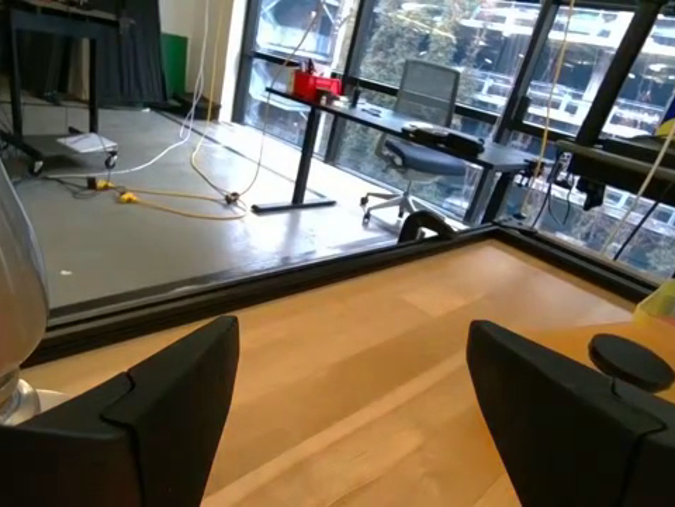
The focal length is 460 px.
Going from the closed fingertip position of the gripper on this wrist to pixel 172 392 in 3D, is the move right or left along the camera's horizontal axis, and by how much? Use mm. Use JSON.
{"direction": "left", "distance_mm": 28}

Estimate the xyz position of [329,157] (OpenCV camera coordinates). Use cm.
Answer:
(-8.3, -91.6, 434.8)

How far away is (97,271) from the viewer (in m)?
1.917

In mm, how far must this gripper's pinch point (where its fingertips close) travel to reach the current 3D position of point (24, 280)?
113

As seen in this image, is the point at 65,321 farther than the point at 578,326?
No

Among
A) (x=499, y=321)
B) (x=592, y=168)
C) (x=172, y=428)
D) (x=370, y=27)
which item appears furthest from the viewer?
(x=370, y=27)

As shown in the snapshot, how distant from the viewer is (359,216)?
3396 millimetres

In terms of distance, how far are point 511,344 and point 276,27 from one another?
512.2 centimetres

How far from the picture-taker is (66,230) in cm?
216.8

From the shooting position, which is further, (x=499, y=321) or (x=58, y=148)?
(x=58, y=148)

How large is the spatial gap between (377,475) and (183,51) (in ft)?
18.207

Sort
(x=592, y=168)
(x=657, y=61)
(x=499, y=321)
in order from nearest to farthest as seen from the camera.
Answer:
(x=499, y=321)
(x=592, y=168)
(x=657, y=61)

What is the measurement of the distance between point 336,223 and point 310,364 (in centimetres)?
280.6

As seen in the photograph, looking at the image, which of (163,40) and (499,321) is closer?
(499,321)

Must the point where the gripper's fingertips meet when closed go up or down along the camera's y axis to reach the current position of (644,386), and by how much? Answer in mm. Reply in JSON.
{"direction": "down", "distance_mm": 56}

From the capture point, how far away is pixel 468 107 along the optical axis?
3.616 meters

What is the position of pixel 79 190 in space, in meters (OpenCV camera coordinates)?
(-1.543, -0.374, 2.617)

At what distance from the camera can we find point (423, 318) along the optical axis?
0.479 meters

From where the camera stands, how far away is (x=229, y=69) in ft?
15.842

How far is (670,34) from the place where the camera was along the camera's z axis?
2.566 meters

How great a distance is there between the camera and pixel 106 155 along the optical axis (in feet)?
9.940

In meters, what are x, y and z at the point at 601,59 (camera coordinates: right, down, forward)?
(1.689, -1.244, 3.024)

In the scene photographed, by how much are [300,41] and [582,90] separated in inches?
98.02

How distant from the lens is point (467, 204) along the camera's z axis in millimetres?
3589

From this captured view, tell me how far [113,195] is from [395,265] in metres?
2.558

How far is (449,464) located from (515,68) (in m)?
3.610

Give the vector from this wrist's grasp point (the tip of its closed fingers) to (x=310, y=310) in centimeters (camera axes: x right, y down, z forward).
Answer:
(-3.1, 3.5, 33.2)
